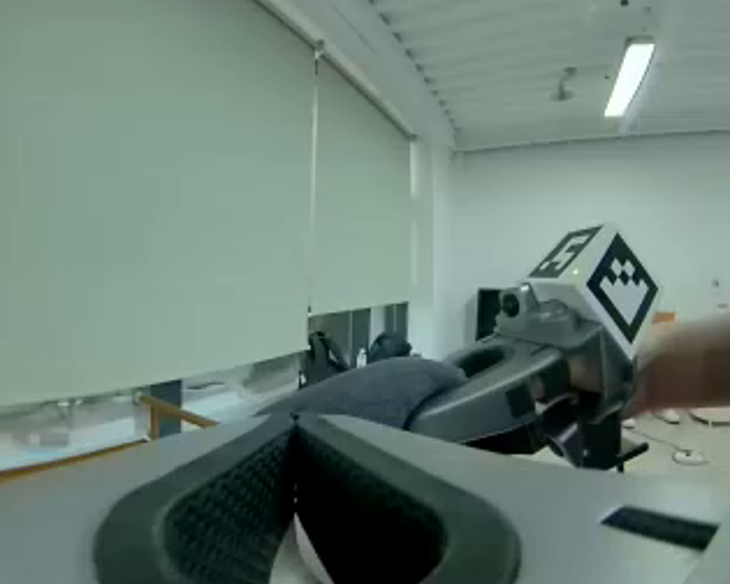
the depth at the spot at (383, 207)?
Answer:
9ft
Estimate the distance from the camera to the spot at (580, 188).
Answer:
13ft
please estimate depth for the spot at (276, 362)
Answer:
6ft
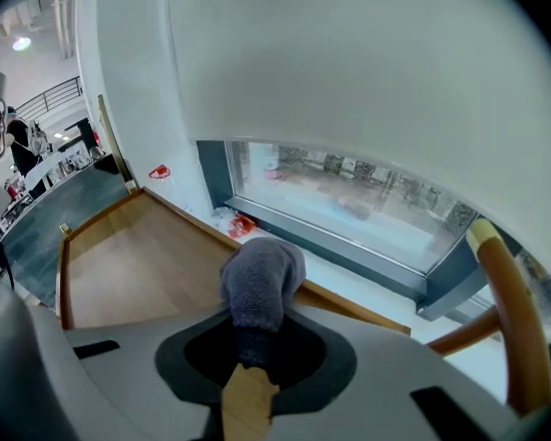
the depth at the spot at (224, 147)?
Answer:
2ft
